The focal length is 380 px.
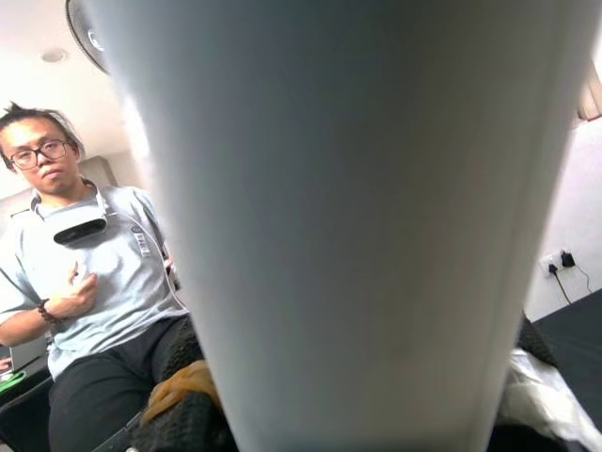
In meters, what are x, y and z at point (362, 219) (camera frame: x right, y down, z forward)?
(0.007, 0.000, 0.047)

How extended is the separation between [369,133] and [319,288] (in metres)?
0.022

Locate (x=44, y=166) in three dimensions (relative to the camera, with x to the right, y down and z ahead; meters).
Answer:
(-0.685, -0.144, 0.986)

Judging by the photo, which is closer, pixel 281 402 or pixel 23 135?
pixel 281 402

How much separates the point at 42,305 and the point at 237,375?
111.2 cm

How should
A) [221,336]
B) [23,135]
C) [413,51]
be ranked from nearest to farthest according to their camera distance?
[413,51], [221,336], [23,135]

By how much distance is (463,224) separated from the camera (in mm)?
48

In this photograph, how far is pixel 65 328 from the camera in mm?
958

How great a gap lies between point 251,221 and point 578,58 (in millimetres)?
42

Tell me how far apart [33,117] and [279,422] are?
1.207 meters

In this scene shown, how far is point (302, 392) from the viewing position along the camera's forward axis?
62 mm

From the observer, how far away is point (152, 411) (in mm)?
66

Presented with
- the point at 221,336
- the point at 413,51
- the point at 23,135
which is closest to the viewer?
the point at 413,51

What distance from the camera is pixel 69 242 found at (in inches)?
38.75

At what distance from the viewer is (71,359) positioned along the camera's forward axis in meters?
0.938

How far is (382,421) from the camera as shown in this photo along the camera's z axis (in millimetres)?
63

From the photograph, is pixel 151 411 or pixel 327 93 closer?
pixel 327 93

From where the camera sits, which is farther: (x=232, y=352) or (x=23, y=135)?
(x=23, y=135)

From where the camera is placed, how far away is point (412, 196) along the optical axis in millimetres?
46

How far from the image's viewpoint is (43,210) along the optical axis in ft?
3.297

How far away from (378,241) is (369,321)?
0.013 m

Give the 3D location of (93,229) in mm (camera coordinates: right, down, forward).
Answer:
(-564, 22, 1001)
